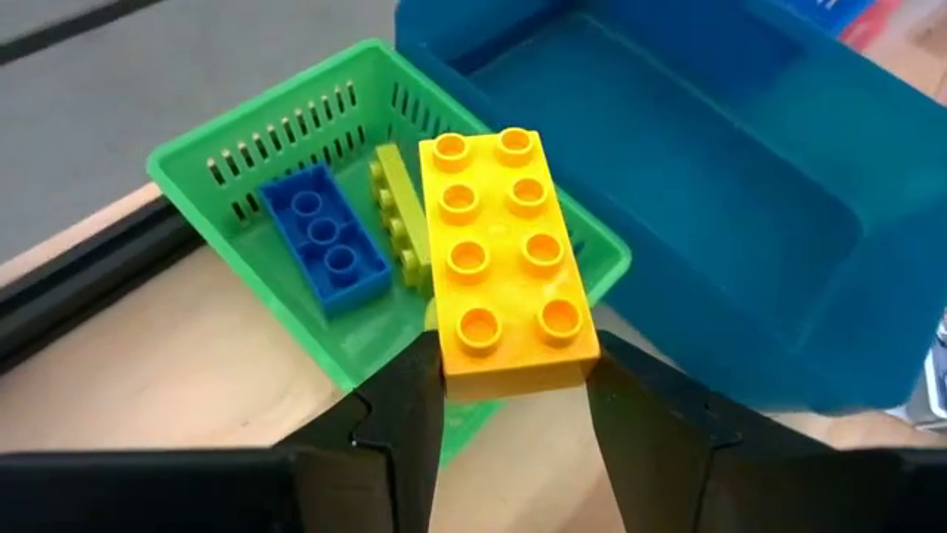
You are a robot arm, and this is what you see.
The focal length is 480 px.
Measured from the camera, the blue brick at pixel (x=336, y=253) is 203 millimetres away.
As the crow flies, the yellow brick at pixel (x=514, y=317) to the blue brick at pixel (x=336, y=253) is 127 millimetres.
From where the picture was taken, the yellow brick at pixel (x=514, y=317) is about 96 millimetres away.
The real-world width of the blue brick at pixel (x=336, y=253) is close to 31 millimetres.
